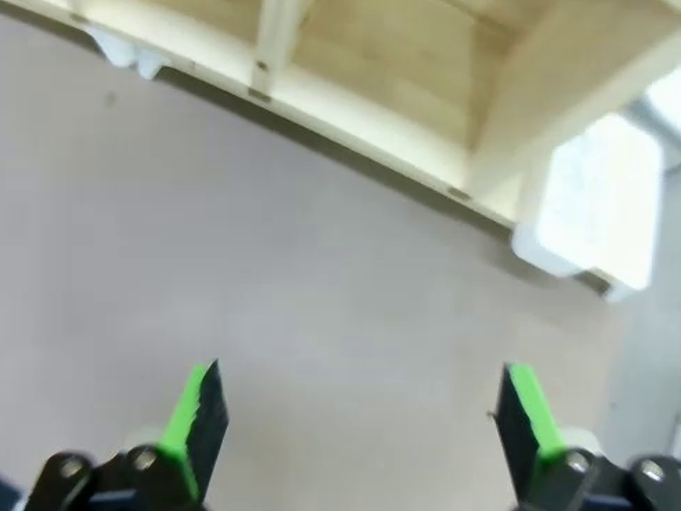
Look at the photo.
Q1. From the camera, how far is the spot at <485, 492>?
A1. about 44.1 centimetres

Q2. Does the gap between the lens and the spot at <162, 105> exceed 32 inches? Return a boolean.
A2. false

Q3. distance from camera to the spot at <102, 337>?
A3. about 39.2 centimetres

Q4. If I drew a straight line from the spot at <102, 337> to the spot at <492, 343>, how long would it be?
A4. about 35.9 centimetres

